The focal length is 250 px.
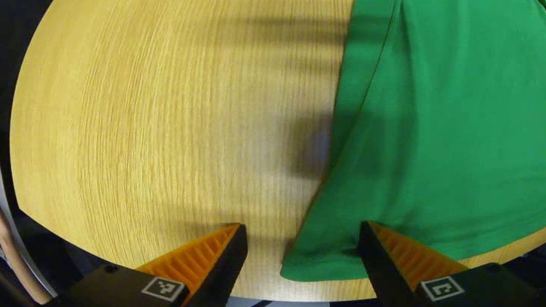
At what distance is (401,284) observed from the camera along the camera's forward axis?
0.082 m

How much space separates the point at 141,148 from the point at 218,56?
106 millimetres

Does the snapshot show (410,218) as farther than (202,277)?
Yes

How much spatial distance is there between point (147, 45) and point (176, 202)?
0.158 m

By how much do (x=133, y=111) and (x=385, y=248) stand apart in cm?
21.9

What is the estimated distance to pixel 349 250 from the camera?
15.9 cm

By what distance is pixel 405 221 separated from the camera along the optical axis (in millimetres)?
153

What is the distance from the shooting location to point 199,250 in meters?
0.121

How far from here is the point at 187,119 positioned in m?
0.173

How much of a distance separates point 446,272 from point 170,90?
0.225m

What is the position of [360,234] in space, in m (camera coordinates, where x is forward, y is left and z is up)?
(0.157, -0.061, -0.069)

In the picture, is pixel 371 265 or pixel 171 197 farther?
pixel 171 197

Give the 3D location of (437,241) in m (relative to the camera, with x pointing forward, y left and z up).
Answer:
(0.149, -0.129, -0.087)

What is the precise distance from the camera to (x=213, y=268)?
0.106m

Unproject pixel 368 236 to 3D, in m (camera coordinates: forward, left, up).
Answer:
(0.140, -0.060, -0.064)

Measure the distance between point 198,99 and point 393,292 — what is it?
18.8cm

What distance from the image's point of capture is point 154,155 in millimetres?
178

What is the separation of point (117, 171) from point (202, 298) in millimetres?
159

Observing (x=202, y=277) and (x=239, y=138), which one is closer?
(x=202, y=277)

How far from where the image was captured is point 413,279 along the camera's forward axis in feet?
0.261

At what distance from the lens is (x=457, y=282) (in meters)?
0.062
